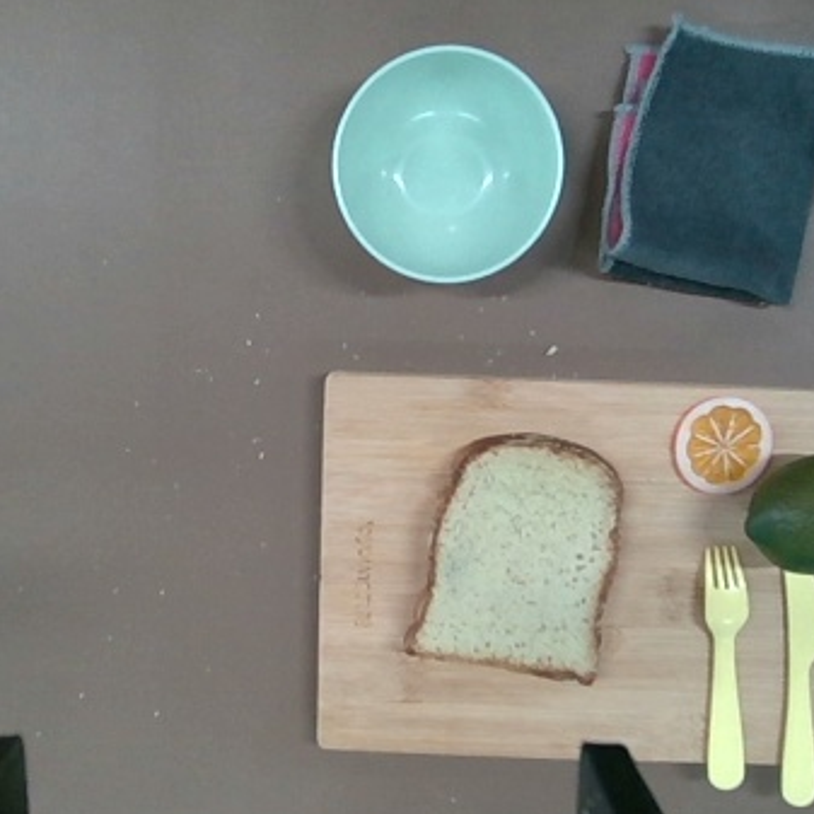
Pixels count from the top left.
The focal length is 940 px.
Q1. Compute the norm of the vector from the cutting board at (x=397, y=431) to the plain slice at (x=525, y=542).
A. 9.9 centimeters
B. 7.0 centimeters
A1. A

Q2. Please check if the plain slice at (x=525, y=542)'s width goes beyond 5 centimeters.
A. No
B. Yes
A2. B

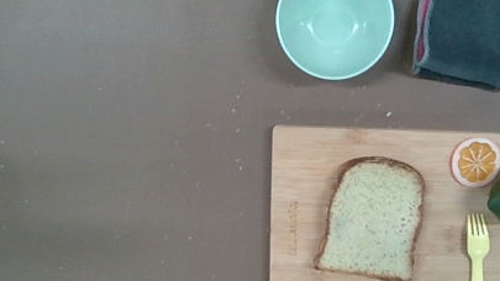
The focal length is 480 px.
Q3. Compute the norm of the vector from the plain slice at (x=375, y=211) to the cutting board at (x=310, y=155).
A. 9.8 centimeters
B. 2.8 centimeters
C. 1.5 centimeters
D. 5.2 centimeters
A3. A

